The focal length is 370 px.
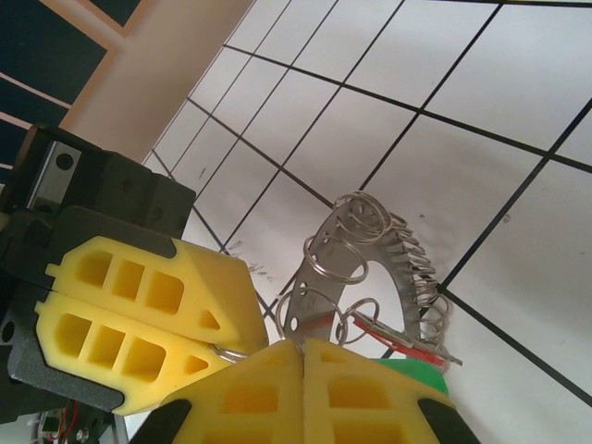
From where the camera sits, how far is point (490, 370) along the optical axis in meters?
0.191

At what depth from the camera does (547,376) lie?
17.6cm

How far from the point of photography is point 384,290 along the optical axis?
0.806 feet

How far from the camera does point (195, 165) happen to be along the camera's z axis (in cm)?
47.7

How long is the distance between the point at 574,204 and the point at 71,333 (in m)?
0.238

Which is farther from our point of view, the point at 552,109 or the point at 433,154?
the point at 433,154

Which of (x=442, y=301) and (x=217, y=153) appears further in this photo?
(x=217, y=153)

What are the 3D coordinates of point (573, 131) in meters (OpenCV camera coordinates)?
(0.161, -0.054, 0.209)

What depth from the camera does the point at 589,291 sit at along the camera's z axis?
17.7 centimetres

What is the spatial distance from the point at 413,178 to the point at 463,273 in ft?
0.264

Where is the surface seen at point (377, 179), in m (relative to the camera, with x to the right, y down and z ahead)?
(0.064, -0.036, 0.284)

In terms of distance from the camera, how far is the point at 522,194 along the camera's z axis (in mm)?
214

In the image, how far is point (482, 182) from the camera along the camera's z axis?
9.11 inches

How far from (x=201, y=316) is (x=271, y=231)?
0.238 m

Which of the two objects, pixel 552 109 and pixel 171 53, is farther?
pixel 171 53

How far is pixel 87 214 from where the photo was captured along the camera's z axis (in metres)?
0.110

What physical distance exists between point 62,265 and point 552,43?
0.301 m
